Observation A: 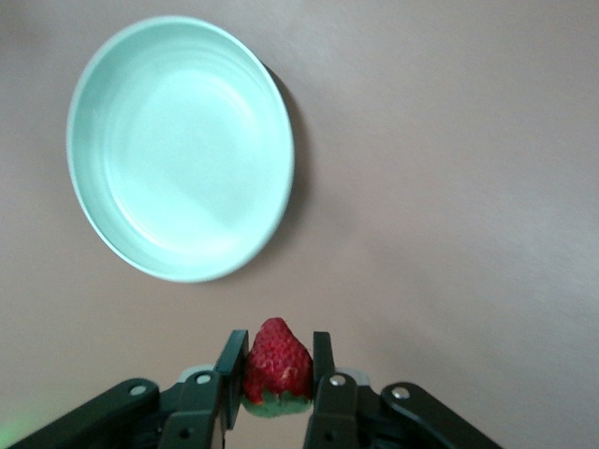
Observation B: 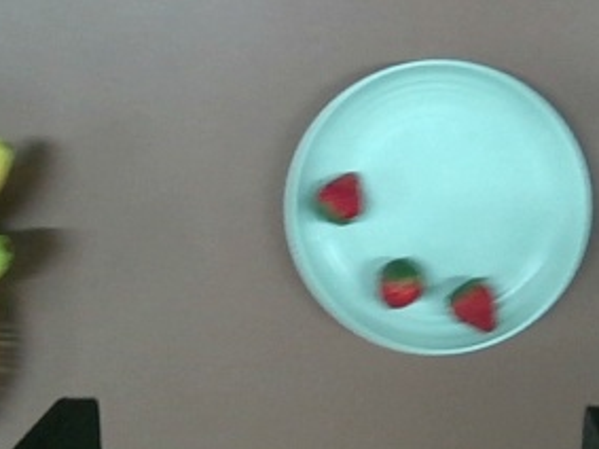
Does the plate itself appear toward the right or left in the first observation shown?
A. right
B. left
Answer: B
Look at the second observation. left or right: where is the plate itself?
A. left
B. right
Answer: B
